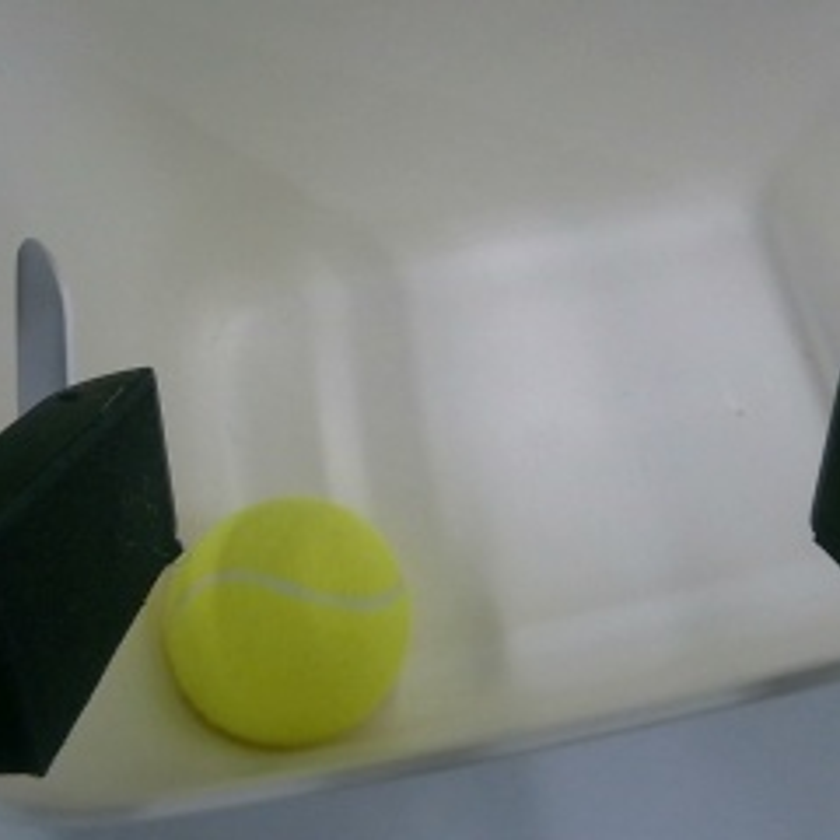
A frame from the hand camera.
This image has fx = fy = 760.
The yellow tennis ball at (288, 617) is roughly 6.8 cm across.
